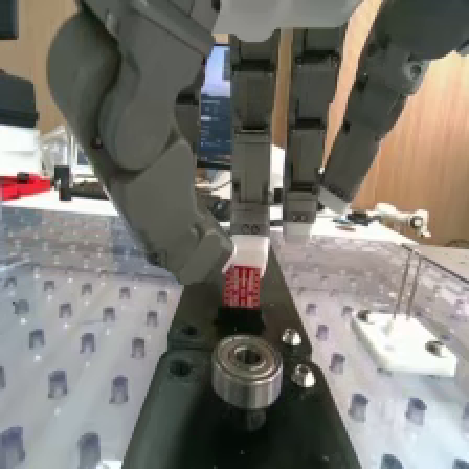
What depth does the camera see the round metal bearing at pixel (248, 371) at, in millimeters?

~92 mm

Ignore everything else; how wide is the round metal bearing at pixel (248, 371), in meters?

~0.022 m

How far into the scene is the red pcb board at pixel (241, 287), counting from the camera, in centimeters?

~15.5 cm

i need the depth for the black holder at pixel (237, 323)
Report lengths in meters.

~0.149 m

